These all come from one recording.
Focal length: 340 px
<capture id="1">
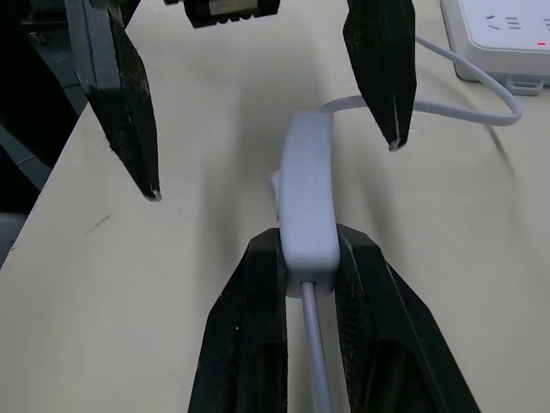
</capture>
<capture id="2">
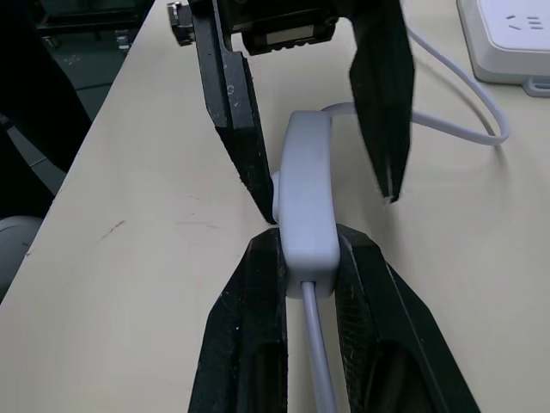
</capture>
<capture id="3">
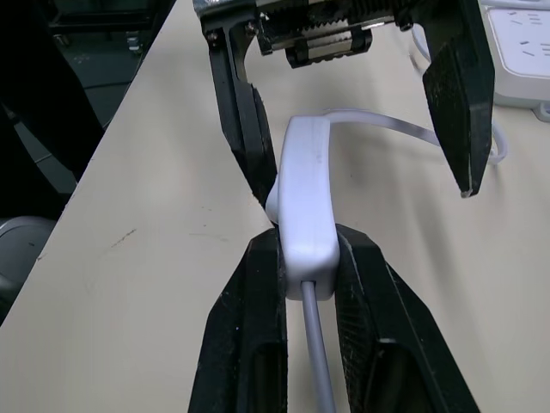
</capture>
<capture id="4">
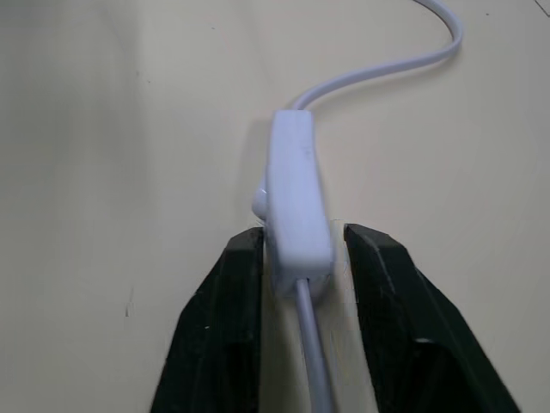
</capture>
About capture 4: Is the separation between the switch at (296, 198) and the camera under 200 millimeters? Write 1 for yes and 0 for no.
1

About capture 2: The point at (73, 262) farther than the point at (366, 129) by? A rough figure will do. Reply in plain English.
Approximately 54 millimeters.

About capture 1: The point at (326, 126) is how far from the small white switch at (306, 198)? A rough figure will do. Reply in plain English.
Looks like 27 millimeters.

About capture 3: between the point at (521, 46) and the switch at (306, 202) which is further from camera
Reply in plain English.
The point at (521, 46), it's more distant.

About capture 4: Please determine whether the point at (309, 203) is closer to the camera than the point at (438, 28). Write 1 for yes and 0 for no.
1

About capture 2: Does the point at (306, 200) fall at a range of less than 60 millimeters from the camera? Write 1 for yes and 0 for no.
0

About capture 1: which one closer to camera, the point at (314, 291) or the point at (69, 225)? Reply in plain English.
The point at (314, 291), by the look of it.

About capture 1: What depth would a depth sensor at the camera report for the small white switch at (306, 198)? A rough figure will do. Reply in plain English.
The depth is 85 millimeters.

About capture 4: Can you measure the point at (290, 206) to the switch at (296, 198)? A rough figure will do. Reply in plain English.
Best guess: 3 millimeters.

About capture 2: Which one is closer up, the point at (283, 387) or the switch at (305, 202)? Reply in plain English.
That would be the point at (283, 387).

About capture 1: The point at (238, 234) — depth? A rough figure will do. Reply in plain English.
Depth: 181 millimeters.

